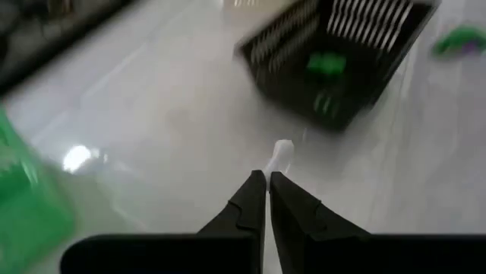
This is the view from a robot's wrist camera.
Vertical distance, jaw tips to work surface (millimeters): 70
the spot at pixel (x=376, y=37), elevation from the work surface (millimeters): 16
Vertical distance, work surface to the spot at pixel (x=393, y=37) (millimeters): 21
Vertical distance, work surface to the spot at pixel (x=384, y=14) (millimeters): 38
